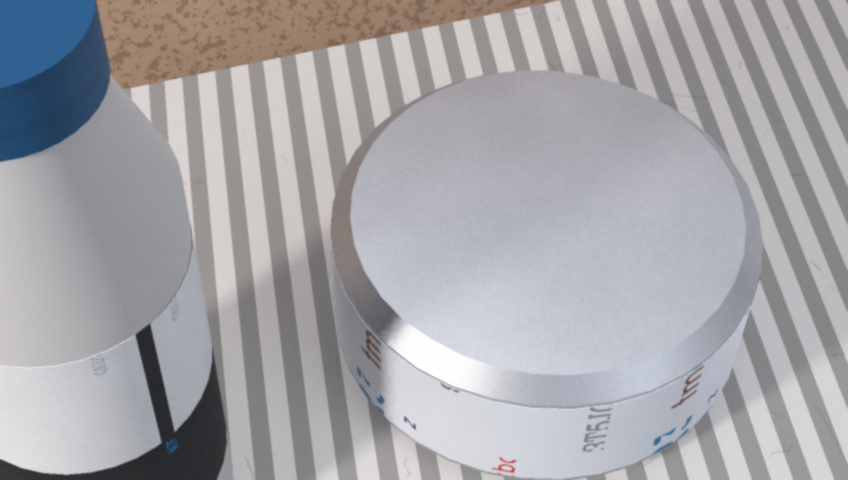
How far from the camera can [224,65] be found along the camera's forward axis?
14.27 inches

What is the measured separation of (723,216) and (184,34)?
13.7 cm

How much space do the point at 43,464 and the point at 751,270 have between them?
135 millimetres

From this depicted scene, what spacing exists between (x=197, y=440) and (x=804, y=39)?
0.195 metres

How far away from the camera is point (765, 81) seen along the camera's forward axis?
1.190ft

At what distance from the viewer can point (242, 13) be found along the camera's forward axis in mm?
351

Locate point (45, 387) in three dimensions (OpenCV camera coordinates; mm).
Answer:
(-57, 22, 224)

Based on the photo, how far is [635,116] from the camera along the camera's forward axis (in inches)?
12.08

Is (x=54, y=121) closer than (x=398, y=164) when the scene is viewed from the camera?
Yes

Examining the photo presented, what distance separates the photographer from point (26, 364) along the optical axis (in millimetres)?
219

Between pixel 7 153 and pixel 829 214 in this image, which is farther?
pixel 829 214

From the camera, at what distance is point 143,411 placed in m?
0.238

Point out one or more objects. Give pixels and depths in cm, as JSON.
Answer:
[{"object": "can", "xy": [542, 273], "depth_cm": 28.1}]

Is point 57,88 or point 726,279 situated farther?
point 726,279

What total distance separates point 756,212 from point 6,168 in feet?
0.511

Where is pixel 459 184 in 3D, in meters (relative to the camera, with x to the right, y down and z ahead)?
(0.007, -0.011, 0.295)

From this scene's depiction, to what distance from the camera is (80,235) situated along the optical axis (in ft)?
0.679

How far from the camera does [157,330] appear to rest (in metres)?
0.228
